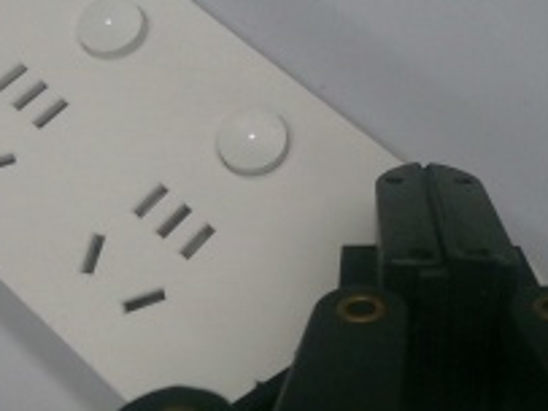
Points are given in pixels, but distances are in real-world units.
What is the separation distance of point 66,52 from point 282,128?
0.049m

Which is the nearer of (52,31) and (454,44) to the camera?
(52,31)

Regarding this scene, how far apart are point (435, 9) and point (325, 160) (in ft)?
0.256

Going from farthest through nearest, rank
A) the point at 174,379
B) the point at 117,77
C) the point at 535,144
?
the point at 535,144, the point at 117,77, the point at 174,379

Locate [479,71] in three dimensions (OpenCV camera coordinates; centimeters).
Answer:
(5.8, -3.8, 15.9)

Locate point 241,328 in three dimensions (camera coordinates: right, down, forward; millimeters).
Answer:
(-5, 22, 109)

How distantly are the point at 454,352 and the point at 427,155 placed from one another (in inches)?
3.46

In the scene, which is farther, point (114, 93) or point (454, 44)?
point (454, 44)

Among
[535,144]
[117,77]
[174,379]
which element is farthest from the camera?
[535,144]

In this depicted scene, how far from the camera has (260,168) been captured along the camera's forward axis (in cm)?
11.8

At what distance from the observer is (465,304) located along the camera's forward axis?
7.0 centimetres

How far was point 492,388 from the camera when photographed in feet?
0.236

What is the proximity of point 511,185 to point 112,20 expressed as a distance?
10.4cm

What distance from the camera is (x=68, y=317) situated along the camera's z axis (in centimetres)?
11.2

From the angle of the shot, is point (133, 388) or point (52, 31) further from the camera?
point (52, 31)

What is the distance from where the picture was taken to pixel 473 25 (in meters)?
0.164

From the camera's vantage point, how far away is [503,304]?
0.069 m

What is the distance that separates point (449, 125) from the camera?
15.4 cm

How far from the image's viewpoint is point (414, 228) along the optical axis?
78 mm

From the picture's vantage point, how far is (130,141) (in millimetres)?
123

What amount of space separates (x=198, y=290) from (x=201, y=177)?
2.2cm

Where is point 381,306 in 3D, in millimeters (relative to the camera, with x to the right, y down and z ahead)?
(13, 12, 69)
